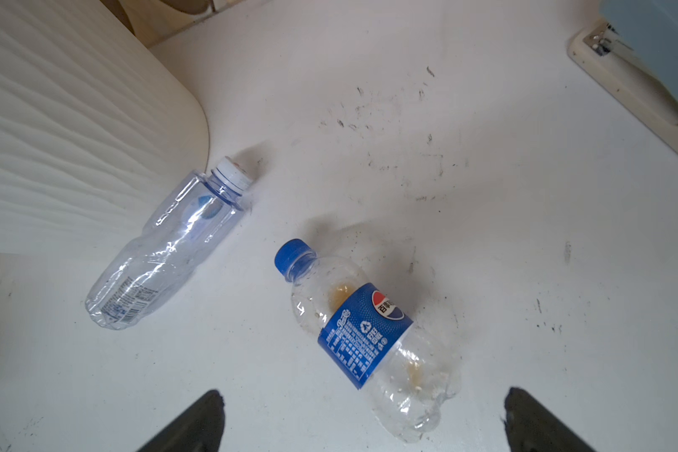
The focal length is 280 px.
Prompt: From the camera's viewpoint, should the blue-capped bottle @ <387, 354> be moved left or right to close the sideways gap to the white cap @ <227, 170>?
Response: left

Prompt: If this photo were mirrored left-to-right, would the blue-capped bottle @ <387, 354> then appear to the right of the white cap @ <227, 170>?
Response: no

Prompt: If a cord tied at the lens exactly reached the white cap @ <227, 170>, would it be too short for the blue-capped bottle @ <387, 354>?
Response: no

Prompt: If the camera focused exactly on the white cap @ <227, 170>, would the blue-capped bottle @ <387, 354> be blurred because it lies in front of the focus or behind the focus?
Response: in front of the focus

